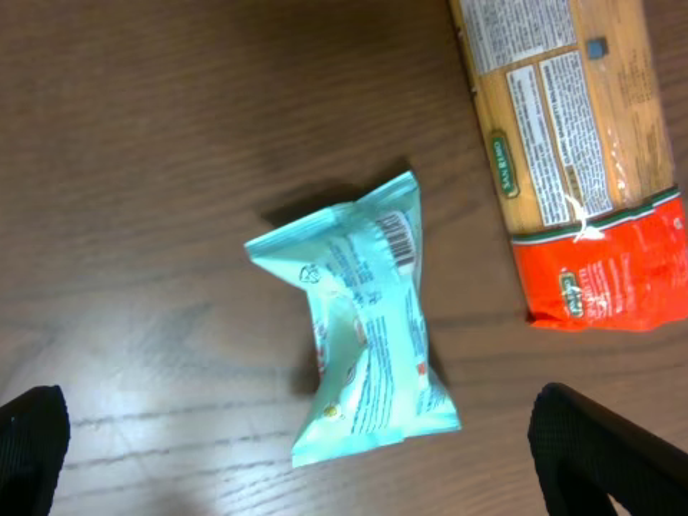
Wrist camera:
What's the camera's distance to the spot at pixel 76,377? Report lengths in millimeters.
The depth is 221 mm.
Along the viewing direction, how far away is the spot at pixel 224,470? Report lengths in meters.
Looks like 0.243 m.
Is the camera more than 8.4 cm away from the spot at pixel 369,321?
Yes
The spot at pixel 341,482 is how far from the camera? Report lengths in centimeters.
That's 25.7 cm.
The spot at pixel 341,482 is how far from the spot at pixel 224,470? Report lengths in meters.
Around 0.065 m.
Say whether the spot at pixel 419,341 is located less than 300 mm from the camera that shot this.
Yes
